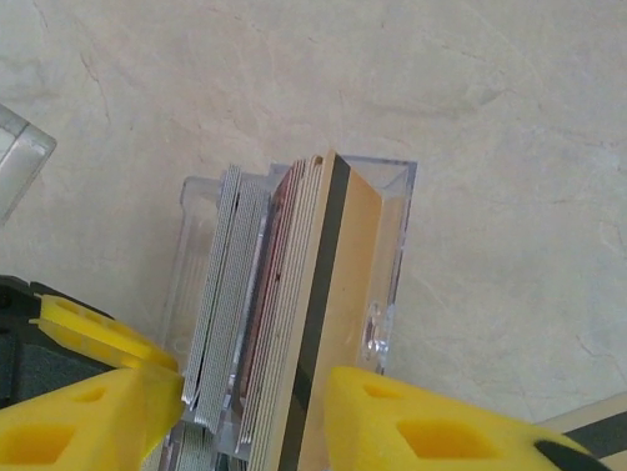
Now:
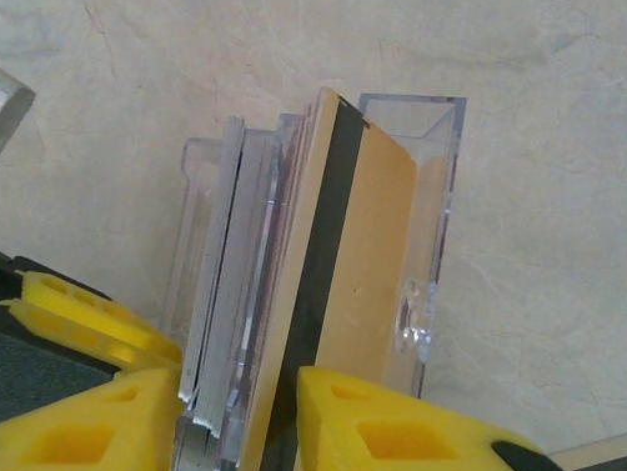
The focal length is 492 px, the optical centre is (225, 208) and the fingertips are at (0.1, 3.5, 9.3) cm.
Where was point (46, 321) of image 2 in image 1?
[69, 336]
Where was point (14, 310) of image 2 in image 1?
[42, 327]
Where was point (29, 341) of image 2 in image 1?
[60, 352]
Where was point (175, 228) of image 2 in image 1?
[170, 255]
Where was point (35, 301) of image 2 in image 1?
[56, 320]
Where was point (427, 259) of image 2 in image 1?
[387, 285]
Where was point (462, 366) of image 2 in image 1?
[415, 369]
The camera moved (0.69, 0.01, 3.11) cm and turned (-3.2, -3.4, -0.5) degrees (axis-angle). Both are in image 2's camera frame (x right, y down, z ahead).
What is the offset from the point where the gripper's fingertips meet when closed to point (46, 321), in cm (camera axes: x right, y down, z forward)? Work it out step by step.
Same point in image 1: (69, 336)
Lens distortion: small
Without the rotation = (69, 336) rotated by (3.2, 3.4, 0.5) degrees = (101, 304)
Parallax in x = 101 - 46 = 55 px
Pixels from centre = 101 - 225 = -124 px
Depth = (focal length · move right - pixels from centre · move ahead) / parallax = (492 · 0.69 - (-124) · 3.11) / 55 = (339.48 - (-385.64)) / 55 = 725.12 / 55 = 13.2 cm
Right of the camera = (x - centre x) · depth / focal length = (46 - 225) · 13.2 / 492 = -4.8 cm
Down from the camera = (y - centre y) · depth / focal length = (321 - 208) · 13.2 / 492 = 3.0 cm
Offset = (right, down, depth) - fingertips = (-4.8, 3.0, 13.2) - (0.1, 3.5, 9.3) = (-4.9, -0.5, 3.9) cm
If I closed now, would that point be between the fingertips? no
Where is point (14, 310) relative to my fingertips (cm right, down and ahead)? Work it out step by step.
Same point in image 1: (42, 327)
Lens distortion: small
Without the rotation = (42, 327) rotated by (3.2, 3.4, 0.5) degrees = (76, 295)
Parallax in x = 76 - 14 = 62 px
Pixels from centre = 76 - 225 = -149 px
Depth = (focal length · move right - pixels from centre · move ahead) / parallax = (492 · 0.69 - (-149) · 3.11) / 62 = (339.48 - (-463.39)) / 62 = 802.87 / 62 = 12.9 cm
Right of the camera = (x - centre x) · depth / focal length = (14 - 225) · 12.9 / 492 = -5.5 cm
Down from the camera = (y - centre y) · depth / focal length = (310 - 208) · 12.9 / 492 = 2.7 cm
Offset = (right, down, depth) - fingertips = (-5.5, 2.7, 12.9) - (0.1, 3.5, 9.3) = (-5.6, -0.8, 3.6) cm
If I closed now, would that point be between the fingertips? no
